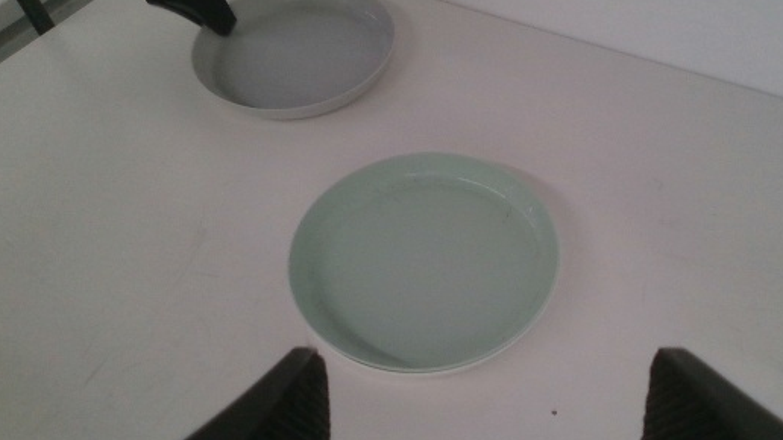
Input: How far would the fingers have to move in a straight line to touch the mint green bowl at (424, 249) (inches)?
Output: 15.3 in
